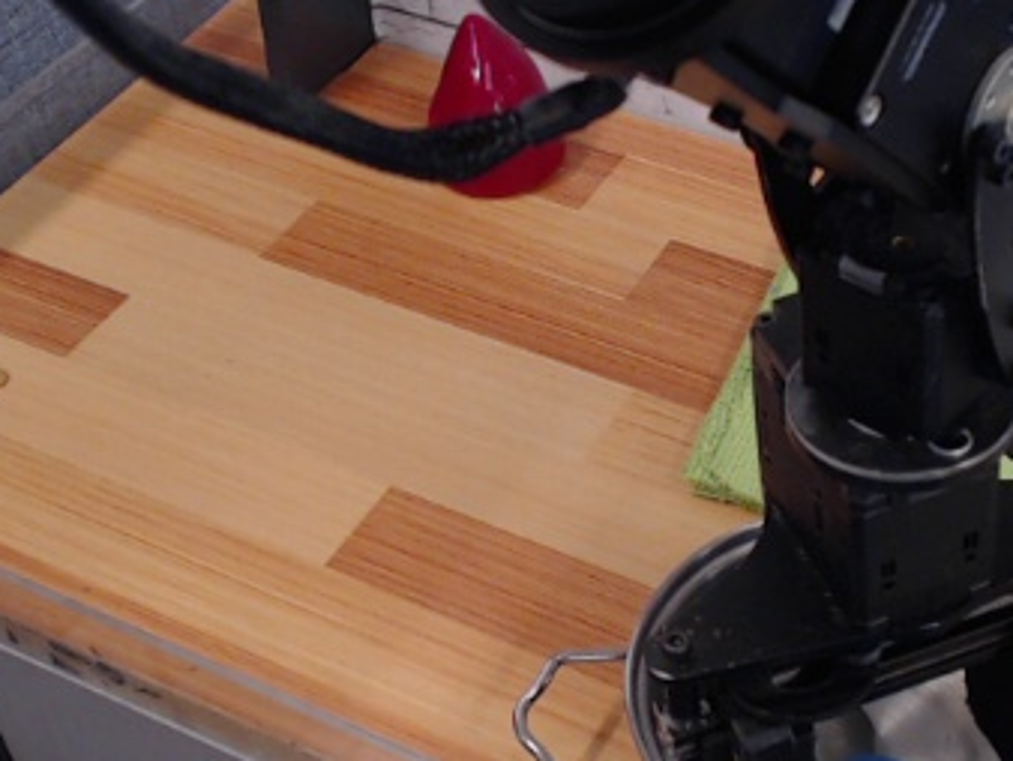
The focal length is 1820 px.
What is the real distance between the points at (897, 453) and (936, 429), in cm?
0.8
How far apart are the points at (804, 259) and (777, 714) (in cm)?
9.2
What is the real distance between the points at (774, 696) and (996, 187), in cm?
11.9
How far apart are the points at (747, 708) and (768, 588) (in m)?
0.02
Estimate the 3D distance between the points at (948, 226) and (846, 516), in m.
0.06
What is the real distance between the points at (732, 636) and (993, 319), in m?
0.09
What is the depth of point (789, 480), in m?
0.34
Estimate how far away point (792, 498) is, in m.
0.34
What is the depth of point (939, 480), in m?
0.30
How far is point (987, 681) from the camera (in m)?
0.39
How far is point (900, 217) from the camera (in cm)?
29.2
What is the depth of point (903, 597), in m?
0.33
